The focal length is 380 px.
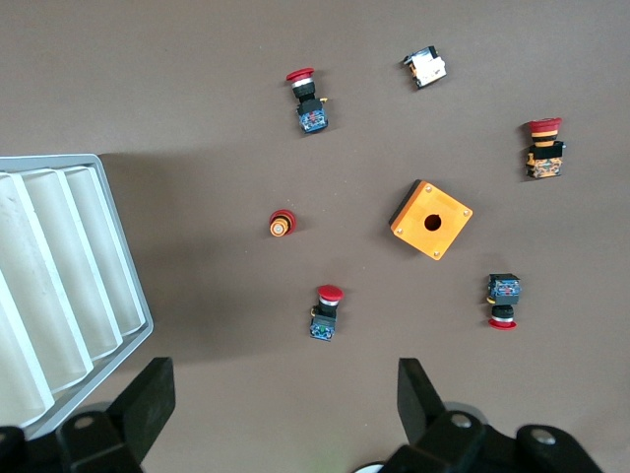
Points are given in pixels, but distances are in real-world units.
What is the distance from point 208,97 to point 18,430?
0.47m

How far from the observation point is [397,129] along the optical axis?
20.47 inches

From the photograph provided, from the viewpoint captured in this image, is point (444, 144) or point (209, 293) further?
point (209, 293)

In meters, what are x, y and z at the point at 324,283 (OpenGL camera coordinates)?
(0.010, -0.064, -0.582)

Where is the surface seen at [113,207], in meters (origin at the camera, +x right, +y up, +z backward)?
(-0.305, 0.050, -0.566)

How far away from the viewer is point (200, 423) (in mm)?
659

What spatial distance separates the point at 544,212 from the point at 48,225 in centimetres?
65.4

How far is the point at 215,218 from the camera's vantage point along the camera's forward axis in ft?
1.86

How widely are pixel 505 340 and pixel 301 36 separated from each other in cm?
53.3

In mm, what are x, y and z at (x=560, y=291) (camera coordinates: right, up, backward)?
(363, -75, -565)

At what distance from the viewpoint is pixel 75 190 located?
1.666 feet

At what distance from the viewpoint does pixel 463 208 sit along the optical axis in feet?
1.58

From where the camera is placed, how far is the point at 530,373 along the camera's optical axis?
0.60 metres

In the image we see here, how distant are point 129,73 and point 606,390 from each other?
86.1 cm

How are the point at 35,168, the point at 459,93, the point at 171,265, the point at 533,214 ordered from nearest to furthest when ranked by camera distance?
the point at 35,168 < the point at 459,93 < the point at 533,214 < the point at 171,265

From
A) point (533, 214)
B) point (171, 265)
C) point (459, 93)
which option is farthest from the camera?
point (171, 265)

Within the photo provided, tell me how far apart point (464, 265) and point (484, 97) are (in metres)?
0.23

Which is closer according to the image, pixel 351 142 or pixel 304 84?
pixel 304 84

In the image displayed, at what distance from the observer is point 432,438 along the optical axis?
3.96 inches

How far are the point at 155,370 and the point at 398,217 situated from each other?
41.3cm

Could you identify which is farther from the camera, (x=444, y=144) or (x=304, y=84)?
(x=444, y=144)

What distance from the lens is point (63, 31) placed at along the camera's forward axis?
51.2 centimetres

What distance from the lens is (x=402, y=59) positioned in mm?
497
